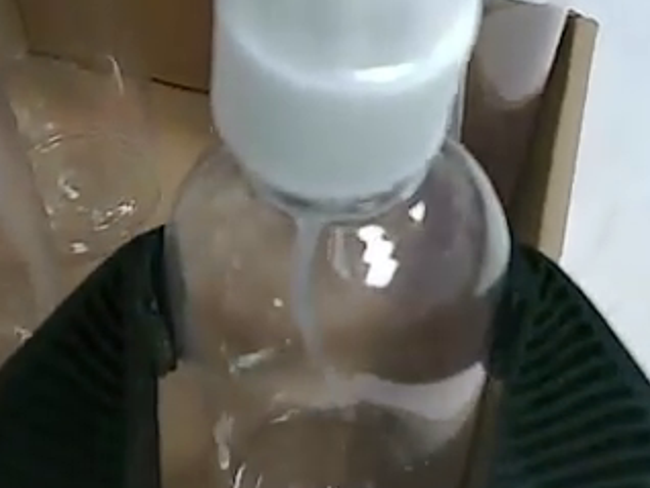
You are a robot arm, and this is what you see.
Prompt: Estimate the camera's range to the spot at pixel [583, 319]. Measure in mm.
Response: Around 117 mm.

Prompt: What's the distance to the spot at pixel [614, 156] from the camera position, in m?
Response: The camera is 0.243 m from the spot at pixel [614, 156].

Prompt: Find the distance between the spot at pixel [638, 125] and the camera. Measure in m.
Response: About 0.249 m.

